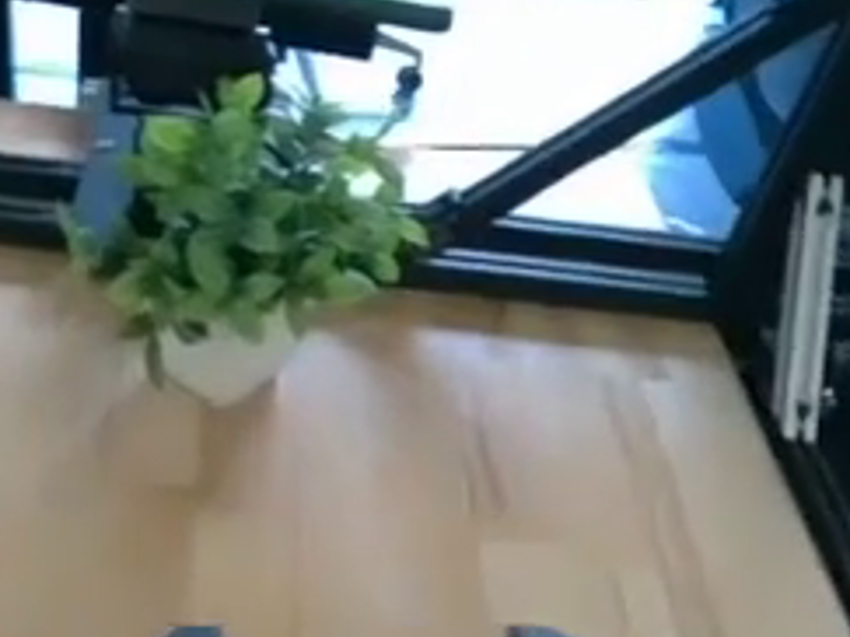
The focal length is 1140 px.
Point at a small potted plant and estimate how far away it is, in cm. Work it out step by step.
Location: (267, 229)
Endpoints: (123, 317), (347, 138)
Apparent size = √((347 − 123)² + (317 − 138)²) = 287 px
Physical size ≈ 13.6 cm
Depth = focal length × physical size / apparent size = 1140 × 13.6 / 287 = 54.0 cm
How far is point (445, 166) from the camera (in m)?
0.719
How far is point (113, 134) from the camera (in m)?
0.772
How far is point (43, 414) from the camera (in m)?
0.602
